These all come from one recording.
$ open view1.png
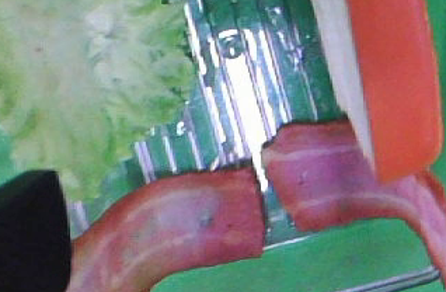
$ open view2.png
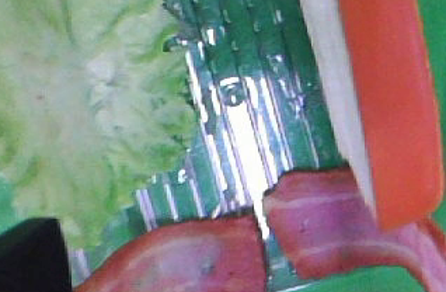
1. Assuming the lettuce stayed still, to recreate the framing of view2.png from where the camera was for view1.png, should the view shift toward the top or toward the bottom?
toward the top
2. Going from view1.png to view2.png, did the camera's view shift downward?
no
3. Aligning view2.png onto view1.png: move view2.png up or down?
up
